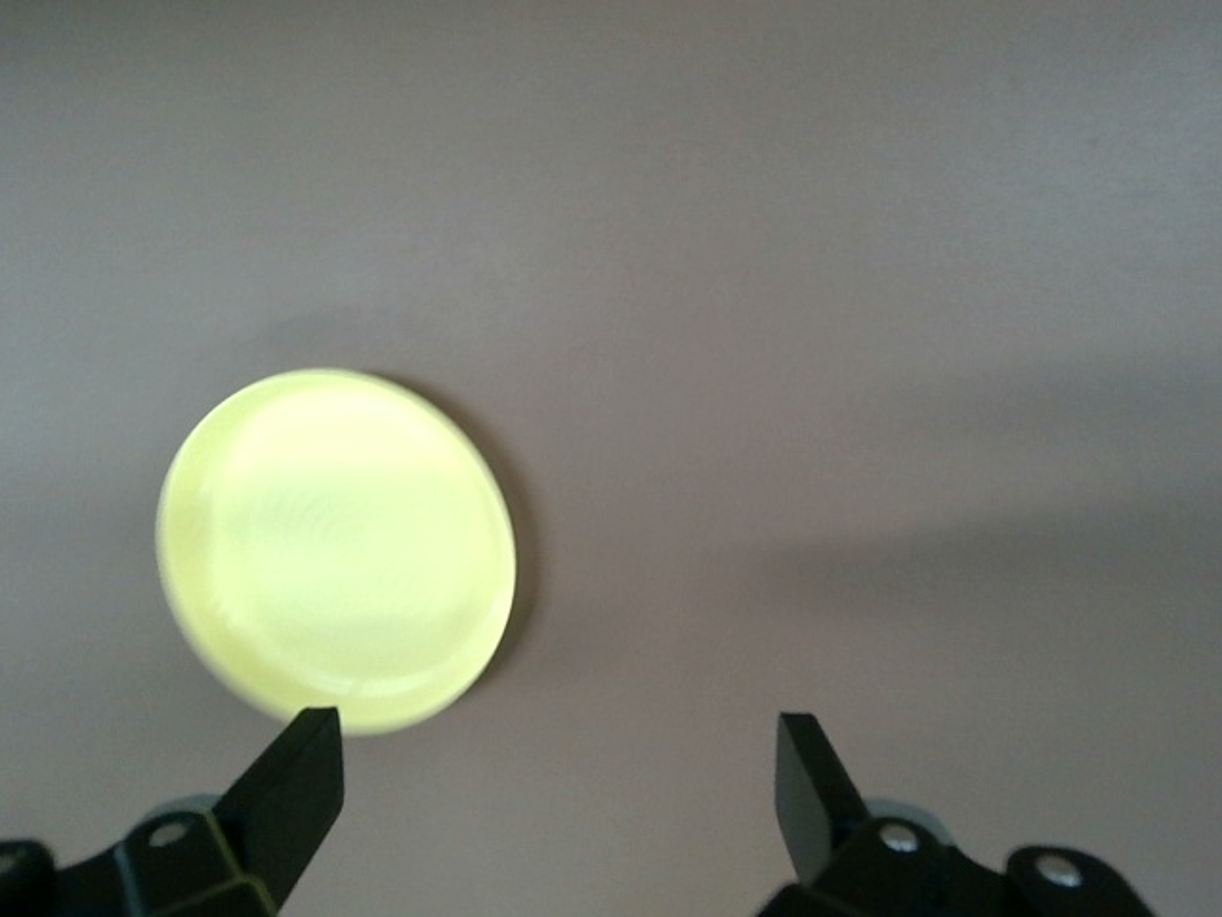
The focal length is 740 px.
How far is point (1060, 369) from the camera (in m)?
0.325
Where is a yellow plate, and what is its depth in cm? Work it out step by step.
Location: (337, 533)
Edge pixels: (159, 511), (513, 586)
Size in pixels = sqrt((513 - 159)^2 + (586 - 511)^2) = 362 px
Physical size ≈ 18.4 cm
Distance from the camera = focal length * physical size / size in pixels = 740 * 18.4 / 362 = 37.6 cm
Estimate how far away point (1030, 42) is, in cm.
30.3
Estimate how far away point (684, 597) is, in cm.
36.4
